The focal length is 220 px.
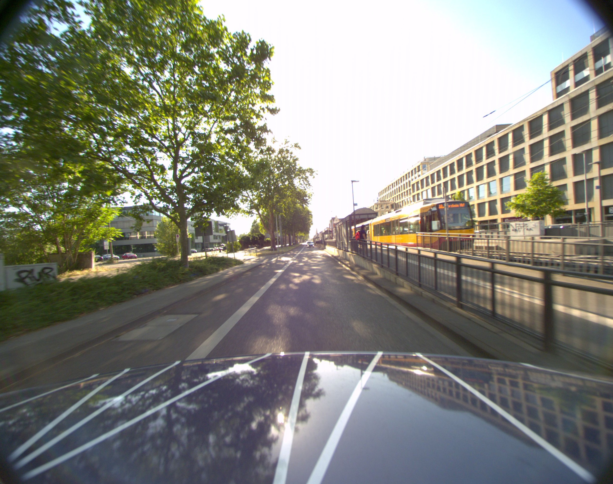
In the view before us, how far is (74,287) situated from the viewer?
6.51 meters

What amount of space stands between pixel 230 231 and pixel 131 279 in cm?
1154

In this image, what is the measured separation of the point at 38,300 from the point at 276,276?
23.9ft

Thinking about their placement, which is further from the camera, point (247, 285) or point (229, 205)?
point (229, 205)

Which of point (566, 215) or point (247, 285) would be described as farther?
point (566, 215)

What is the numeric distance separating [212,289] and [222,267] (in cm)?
641

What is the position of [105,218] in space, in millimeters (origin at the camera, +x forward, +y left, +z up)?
(17761, 16701, 2179)

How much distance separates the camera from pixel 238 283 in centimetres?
918

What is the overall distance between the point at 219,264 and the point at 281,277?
5.90 metres

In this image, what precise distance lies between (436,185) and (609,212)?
118 feet

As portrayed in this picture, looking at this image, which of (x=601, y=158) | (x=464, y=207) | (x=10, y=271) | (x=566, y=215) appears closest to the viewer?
(x=10, y=271)

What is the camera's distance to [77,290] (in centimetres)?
579

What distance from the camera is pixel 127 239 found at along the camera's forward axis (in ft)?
227

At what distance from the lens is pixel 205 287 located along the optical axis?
807 cm

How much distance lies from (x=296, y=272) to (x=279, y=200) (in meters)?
20.7

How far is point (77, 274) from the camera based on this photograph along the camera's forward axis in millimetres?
15659

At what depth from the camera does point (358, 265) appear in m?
11.4

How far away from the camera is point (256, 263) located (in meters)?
17.2

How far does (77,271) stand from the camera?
16.3 meters

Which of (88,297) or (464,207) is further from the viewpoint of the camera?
(464,207)

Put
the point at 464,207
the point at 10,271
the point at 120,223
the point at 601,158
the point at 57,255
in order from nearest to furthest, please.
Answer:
the point at 10,271 → the point at 464,207 → the point at 57,255 → the point at 601,158 → the point at 120,223

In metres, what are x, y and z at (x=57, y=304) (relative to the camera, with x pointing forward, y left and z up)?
(5.25, 6.09, -1.47)

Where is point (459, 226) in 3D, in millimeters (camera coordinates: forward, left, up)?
(12587, -8852, 1076)
